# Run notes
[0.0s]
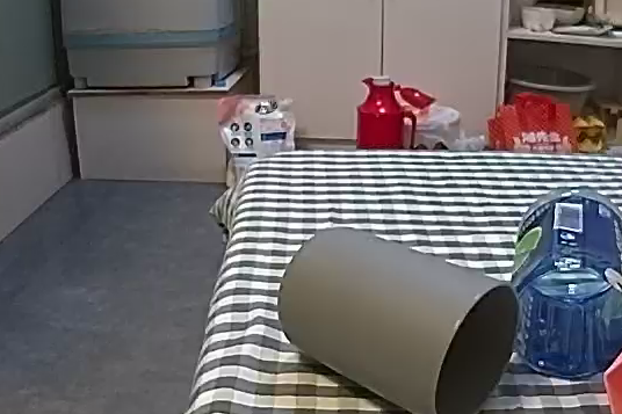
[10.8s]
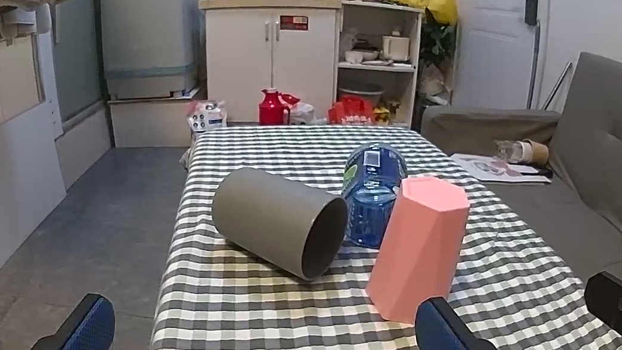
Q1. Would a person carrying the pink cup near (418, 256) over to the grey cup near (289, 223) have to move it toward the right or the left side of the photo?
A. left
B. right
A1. A

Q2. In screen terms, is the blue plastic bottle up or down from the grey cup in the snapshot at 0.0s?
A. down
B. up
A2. B

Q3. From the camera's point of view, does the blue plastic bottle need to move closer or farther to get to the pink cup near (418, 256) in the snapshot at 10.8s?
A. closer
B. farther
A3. A

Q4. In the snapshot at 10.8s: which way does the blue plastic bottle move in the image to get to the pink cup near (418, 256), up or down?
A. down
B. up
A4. A

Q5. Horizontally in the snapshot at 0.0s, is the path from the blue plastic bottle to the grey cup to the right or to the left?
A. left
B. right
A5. A

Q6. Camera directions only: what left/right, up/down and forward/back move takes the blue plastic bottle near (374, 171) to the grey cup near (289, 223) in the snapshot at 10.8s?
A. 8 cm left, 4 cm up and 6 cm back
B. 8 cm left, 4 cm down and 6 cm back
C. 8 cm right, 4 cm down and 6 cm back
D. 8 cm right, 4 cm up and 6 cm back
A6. B

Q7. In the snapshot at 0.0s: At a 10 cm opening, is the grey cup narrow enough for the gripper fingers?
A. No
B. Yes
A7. B

